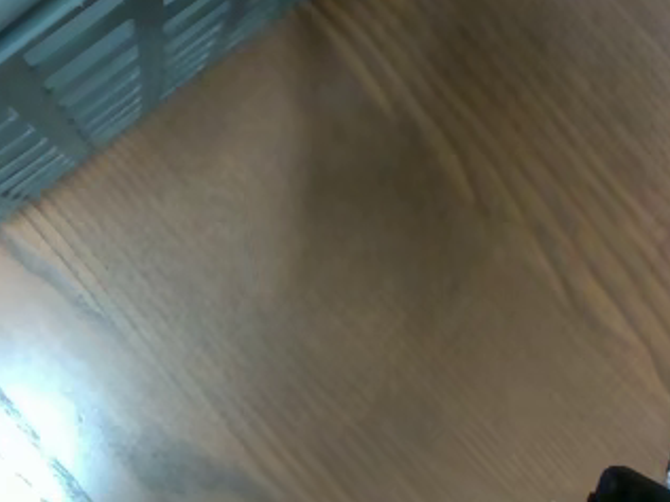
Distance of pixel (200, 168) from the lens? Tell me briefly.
Pixel (200, 168) sits 0.351 m from the camera.

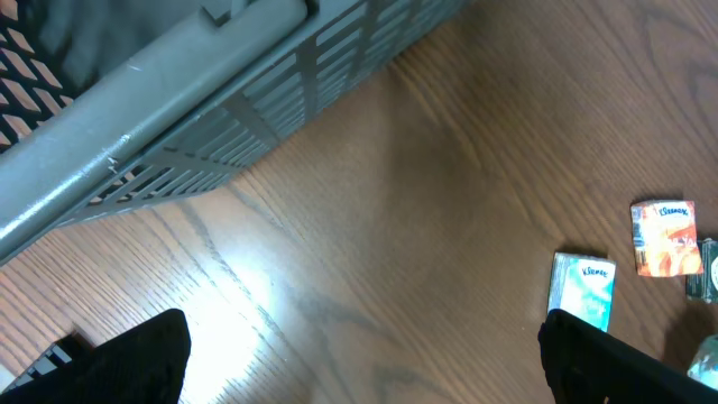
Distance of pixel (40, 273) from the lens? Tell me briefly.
Pixel (40, 273) sits 0.327 m from the camera.

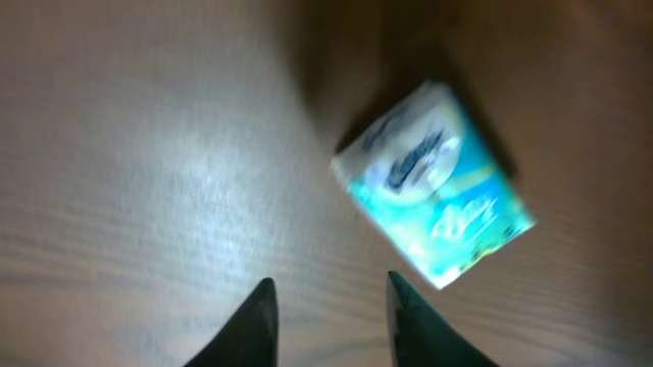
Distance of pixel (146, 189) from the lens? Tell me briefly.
Pixel (146, 189) sits 0.148 m from the camera.

